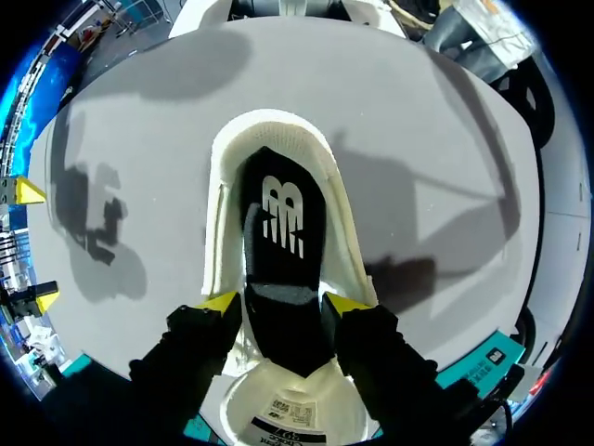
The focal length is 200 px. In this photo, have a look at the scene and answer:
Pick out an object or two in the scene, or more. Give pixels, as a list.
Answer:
- black insole (279,261)

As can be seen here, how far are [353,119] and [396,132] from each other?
0.177 ft

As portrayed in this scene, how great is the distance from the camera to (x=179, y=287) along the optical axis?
0.185m

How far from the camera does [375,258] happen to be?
19.1cm

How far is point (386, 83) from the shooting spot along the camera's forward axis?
17.3 cm

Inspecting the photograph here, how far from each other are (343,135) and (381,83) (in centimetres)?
9.8

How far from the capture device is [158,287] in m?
0.184

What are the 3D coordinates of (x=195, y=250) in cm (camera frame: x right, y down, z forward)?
(-9.7, 2.8, 18.2)

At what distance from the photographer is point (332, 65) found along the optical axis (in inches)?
6.67

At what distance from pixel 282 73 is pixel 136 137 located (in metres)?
0.186

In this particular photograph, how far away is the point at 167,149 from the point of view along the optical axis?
0.561 feet

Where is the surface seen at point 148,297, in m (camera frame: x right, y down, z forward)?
(-0.178, 0.094, 0.184)

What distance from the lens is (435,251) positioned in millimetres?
195

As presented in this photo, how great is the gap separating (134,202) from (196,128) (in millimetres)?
111

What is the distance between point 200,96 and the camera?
0.548 ft

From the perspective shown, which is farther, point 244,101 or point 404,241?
point 404,241
